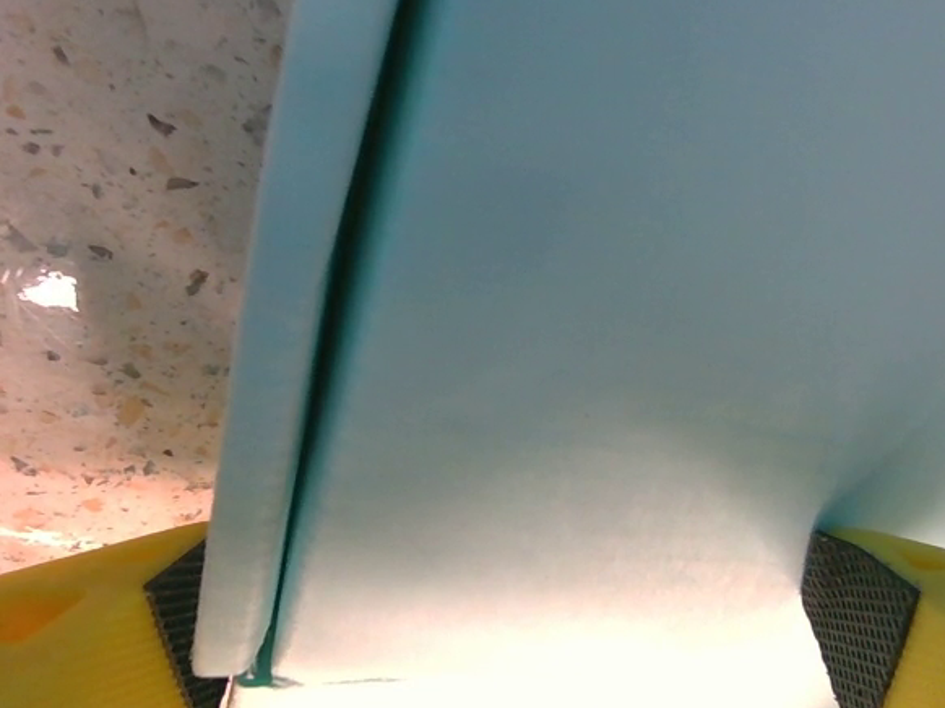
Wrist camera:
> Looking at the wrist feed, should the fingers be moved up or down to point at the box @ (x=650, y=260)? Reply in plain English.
Go up to aim at the box @ (x=650, y=260).
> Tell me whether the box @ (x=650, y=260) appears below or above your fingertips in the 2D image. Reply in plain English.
In the 2D image, the box @ (x=650, y=260) is above the fingertips.
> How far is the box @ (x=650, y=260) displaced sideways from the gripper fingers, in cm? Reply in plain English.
Roughly 1.4 cm to the right for the box @ (x=650, y=260).
